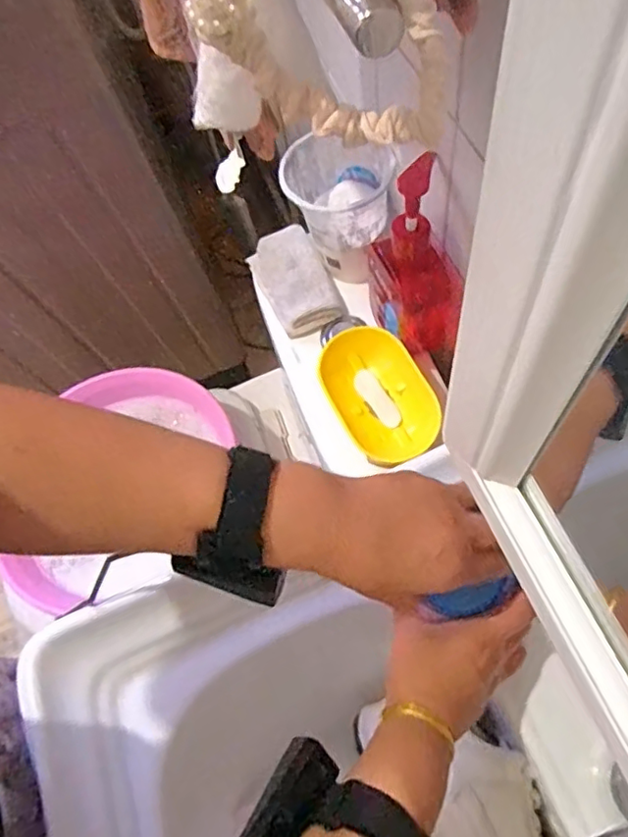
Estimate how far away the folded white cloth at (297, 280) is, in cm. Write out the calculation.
Opposite edges: (267, 235), (318, 331)
Real size ≈ 12.8 cm
Size in pixels = √((318 - 267)² + (331 - 235)²) = 109 px
Focal length ≈ 600 px
Depth = focal length · real size / size in pixels = 600 · 12.8 / 109 = 70.5 cm
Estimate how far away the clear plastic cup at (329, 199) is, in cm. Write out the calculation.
Opposite edges: (336, 139), (337, 280)
Real size ≈ 15.6 cm
Size in pixels = √((337 - 336)² + (280 - 139)²) = 141 px
Depth = focal length · real size / size in pixels = 600 · 15.6 / 141 = 66.4 cm
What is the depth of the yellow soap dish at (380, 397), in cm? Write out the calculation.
Opposite edges: (339, 332), (421, 455)
Real size ≈ 14.9 cm
Size in pixels = √((421 - 339)² + (455 - 332)²) = 148 px
Depth = focal length · real size / size in pixels = 600 · 14.9 / 148 = 60.4 cm
